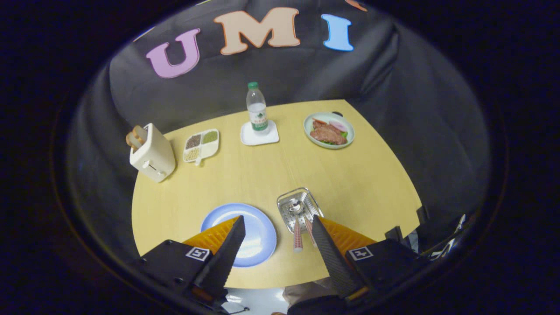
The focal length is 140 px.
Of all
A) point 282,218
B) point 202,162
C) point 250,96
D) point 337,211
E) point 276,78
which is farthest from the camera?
point 276,78

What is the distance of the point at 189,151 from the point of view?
0.473 meters

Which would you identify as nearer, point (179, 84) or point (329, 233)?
point (329, 233)

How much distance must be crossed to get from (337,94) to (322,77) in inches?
6.21

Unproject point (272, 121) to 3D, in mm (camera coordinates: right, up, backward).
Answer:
(-42, 202, -582)

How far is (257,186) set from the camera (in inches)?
16.14

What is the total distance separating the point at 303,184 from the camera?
1.345ft

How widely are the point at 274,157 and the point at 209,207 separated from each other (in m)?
0.276

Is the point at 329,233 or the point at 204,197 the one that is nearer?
the point at 329,233

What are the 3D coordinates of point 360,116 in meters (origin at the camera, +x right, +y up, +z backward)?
(0.399, 0.278, -0.626)

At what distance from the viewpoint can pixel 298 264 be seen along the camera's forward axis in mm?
264

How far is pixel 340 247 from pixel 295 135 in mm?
497

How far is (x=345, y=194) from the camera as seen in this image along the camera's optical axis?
1.241 ft

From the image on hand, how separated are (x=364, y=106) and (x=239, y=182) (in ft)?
2.955

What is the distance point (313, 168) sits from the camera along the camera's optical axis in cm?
44.5

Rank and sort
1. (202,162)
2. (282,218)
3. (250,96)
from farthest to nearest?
(202,162) > (250,96) > (282,218)

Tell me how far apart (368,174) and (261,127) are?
41.6 centimetres

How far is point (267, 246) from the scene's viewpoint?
0.949 feet

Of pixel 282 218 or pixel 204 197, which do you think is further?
pixel 204 197

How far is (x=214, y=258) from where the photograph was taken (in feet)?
0.200

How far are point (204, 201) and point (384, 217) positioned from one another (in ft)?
1.788

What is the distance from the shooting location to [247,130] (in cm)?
55.4

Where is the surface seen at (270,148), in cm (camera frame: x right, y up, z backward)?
(-4.3, 5.8, -49.7)
